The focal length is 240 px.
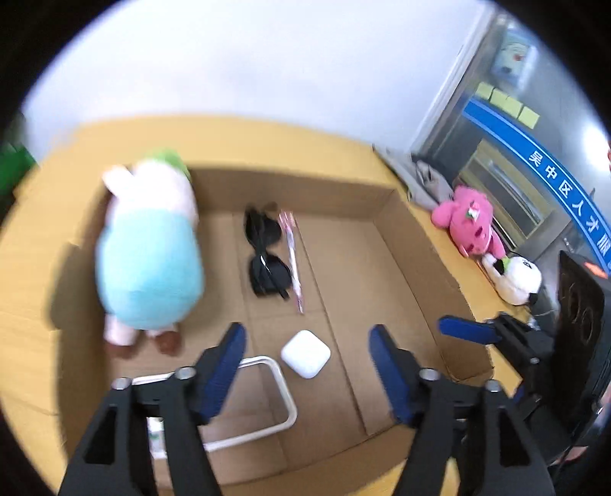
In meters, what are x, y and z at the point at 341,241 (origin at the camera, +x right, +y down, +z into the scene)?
(0.053, -0.034, 0.373)

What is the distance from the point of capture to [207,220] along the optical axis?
1.004 ft

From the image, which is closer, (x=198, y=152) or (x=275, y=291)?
(x=275, y=291)

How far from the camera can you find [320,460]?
0.17 m

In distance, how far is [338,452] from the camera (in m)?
0.18

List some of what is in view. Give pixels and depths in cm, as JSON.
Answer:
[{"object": "cardboard box", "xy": [420, 244], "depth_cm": 33.9}, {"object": "blue-and-white plush toy", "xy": [149, 263], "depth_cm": 14.2}, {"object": "pink pen", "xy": [293, 260], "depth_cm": 31.1}, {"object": "black sunglasses", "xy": [267, 260], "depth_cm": 28.6}, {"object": "white phone case", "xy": [267, 401], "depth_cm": 19.6}, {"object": "white earbud case", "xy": [306, 353], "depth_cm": 21.7}]

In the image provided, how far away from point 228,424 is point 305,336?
4.64 inches

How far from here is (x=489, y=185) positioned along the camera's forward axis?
67.1cm

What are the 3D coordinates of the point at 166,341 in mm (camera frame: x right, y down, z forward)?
(-133, 74, 183)

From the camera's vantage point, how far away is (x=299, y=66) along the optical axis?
523 millimetres

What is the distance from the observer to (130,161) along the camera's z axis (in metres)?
0.34

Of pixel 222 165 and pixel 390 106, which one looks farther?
pixel 390 106

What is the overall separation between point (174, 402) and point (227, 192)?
288mm

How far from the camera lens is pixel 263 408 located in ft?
0.62

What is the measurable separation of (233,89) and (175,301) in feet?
2.20

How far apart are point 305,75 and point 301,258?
613 mm

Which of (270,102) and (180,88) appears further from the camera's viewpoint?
(270,102)

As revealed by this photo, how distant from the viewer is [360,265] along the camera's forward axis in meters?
0.35
